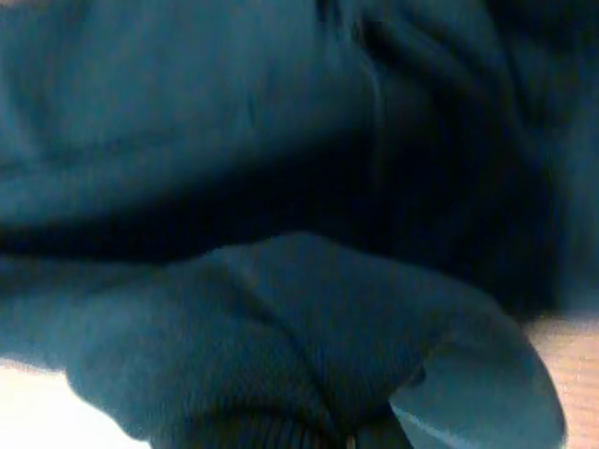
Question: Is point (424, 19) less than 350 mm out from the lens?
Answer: yes

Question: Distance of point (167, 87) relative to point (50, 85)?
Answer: 64 mm

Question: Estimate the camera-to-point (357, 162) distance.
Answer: 246 mm

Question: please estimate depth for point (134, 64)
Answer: 268 mm

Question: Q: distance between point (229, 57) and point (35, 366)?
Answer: 185 mm

